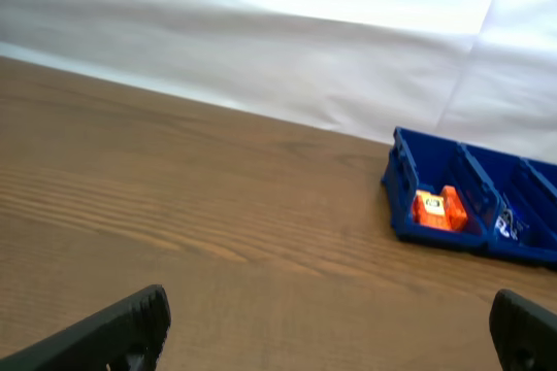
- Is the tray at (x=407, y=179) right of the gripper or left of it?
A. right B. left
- A
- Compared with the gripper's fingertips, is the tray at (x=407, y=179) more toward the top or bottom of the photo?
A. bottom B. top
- B
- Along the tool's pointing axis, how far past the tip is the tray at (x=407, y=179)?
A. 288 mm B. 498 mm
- A
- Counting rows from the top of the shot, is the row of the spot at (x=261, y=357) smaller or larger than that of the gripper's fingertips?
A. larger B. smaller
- A
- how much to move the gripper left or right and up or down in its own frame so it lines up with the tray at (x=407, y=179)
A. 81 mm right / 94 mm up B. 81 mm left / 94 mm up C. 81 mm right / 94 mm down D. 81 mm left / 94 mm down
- C
